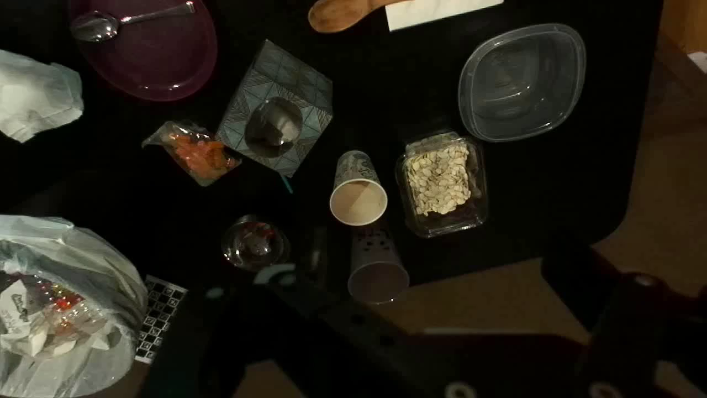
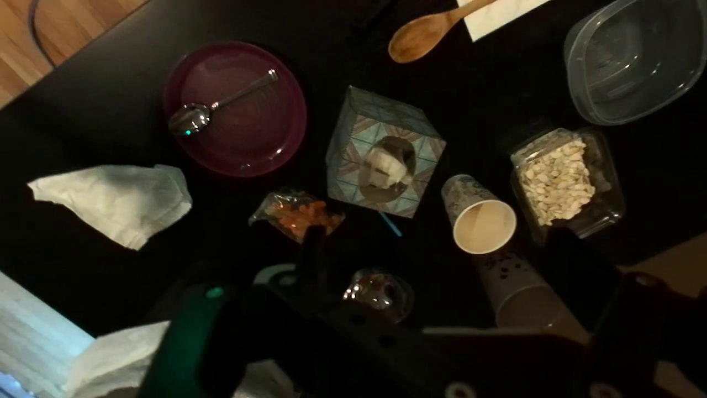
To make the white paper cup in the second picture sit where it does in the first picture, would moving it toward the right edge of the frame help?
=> no
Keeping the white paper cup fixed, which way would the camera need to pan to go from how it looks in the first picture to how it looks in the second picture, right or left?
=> left
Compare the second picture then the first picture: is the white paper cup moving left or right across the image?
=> left
